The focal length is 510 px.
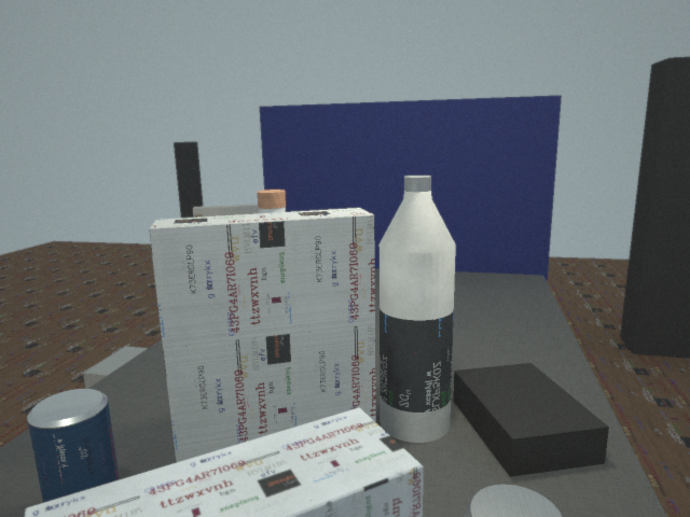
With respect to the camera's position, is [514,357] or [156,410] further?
[514,357]

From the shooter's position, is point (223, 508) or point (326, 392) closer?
point (223, 508)

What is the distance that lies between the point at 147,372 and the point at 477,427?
509 mm

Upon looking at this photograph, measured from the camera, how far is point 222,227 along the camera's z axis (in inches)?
16.53

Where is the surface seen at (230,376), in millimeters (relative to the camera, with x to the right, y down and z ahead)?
(-102, 105, 451)

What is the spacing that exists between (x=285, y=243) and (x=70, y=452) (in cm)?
26.5

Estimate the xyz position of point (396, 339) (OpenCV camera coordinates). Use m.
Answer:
(0.059, 0.094, 0.581)

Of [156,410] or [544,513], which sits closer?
[544,513]

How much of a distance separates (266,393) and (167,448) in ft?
0.726

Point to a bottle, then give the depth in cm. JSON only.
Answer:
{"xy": [416, 318], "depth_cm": 56.5}

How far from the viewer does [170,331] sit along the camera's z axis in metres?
0.429

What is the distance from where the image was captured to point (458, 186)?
1.283m

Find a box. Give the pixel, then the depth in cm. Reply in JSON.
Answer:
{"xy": [264, 322], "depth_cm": 44.8}

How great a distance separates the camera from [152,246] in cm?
41.0

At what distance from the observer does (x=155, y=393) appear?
0.732 meters

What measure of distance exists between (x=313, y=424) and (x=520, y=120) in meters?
1.120

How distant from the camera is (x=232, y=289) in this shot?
43.4 cm

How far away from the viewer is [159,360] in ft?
2.763

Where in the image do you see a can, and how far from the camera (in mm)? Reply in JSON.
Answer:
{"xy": [72, 443], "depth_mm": 445}

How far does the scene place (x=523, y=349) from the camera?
852 millimetres
